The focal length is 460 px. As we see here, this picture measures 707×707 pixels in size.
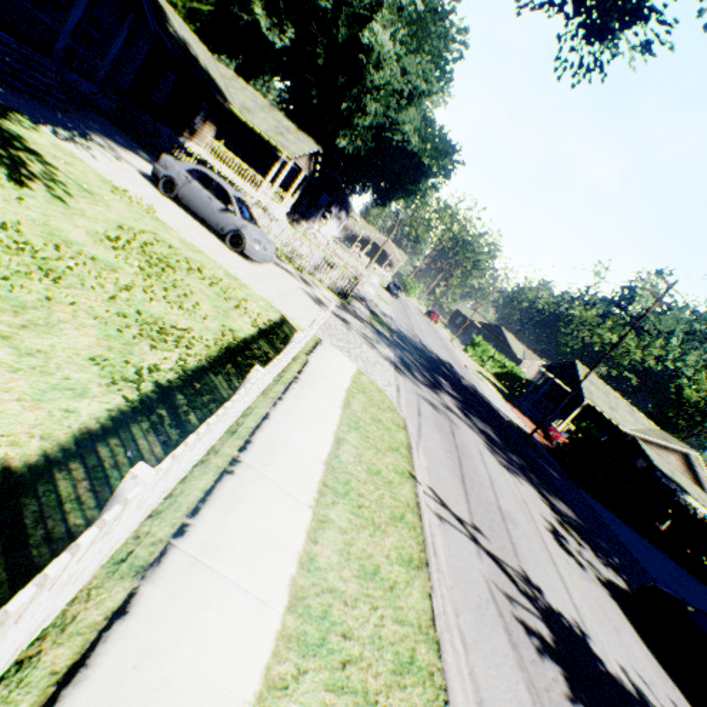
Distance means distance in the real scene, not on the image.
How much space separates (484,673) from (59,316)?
6846 mm

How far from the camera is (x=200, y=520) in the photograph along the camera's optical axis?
428cm

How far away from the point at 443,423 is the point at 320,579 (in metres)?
11.3

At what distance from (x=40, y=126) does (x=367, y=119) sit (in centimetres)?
2830

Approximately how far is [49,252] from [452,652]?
7.96m

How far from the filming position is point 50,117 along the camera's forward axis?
1501 cm

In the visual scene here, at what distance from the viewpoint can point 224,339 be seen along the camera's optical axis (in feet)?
28.6

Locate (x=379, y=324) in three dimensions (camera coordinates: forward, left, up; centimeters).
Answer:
(2533, -145, 150)

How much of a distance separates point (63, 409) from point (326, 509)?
319 cm

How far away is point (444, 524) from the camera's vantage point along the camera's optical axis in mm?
8264

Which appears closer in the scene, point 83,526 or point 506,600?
point 83,526

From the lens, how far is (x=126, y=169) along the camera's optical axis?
16071 mm

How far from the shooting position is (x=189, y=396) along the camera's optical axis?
6.25 m

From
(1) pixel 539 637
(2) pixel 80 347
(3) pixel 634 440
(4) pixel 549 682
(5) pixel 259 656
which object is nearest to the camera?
(5) pixel 259 656

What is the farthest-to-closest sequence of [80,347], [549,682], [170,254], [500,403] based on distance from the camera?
1. [500,403]
2. [170,254]
3. [549,682]
4. [80,347]

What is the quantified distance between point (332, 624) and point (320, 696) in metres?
0.74

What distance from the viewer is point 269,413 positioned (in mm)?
7160

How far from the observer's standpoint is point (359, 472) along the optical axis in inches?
294

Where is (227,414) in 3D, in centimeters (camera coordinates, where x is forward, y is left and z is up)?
(436, 119, -60)

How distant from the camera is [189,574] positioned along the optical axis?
12.1 feet

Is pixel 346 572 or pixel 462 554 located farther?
pixel 462 554

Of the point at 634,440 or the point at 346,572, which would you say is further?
the point at 634,440

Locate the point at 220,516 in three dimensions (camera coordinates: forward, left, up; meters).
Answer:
(4.50, 1.32, -1.63)
